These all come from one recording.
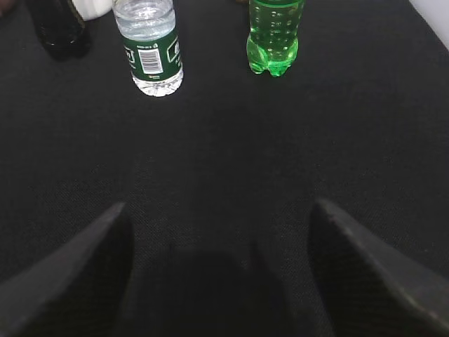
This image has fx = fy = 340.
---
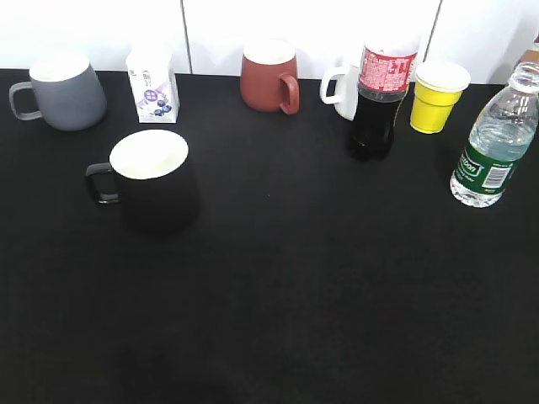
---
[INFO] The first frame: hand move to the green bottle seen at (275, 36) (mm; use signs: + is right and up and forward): [+62, +37, +289]
